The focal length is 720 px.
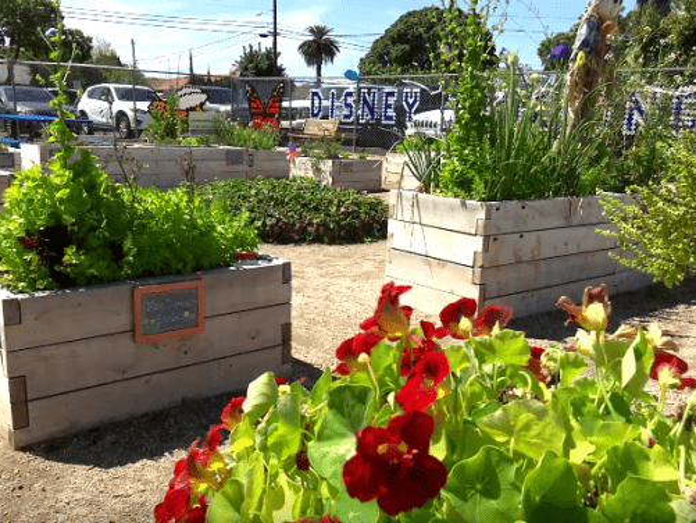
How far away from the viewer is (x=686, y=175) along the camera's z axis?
2.56 metres

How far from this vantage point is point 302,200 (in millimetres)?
8138

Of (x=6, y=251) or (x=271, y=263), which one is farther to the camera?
(x=271, y=263)

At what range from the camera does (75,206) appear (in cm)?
302

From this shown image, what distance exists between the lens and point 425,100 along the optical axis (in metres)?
20.7

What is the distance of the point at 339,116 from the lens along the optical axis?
67.8ft

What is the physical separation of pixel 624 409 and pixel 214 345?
8.45 feet

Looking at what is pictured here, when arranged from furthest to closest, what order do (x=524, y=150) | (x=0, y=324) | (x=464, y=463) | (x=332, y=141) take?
(x=332, y=141), (x=524, y=150), (x=0, y=324), (x=464, y=463)

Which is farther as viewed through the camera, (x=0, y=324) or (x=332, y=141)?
(x=332, y=141)

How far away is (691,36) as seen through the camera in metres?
22.7

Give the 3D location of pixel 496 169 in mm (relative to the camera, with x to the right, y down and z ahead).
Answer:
(989, -614, 4773)

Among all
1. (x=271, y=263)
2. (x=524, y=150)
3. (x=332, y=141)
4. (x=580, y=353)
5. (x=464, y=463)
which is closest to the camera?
(x=464, y=463)

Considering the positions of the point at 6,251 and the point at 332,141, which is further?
the point at 332,141

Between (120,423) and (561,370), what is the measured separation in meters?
2.45

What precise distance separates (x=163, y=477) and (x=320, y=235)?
5.14m

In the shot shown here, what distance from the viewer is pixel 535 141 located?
502 cm

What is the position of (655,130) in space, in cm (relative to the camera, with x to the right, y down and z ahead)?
(263, -112, 611)

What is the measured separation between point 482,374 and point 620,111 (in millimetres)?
5699

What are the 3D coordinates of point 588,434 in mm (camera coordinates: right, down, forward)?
(325, 234, 967)

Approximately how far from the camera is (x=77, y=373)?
300 cm

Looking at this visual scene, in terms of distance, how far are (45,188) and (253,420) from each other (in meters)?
2.29

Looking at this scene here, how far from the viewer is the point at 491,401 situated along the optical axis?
3.36ft

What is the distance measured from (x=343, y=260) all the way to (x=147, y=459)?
164 inches
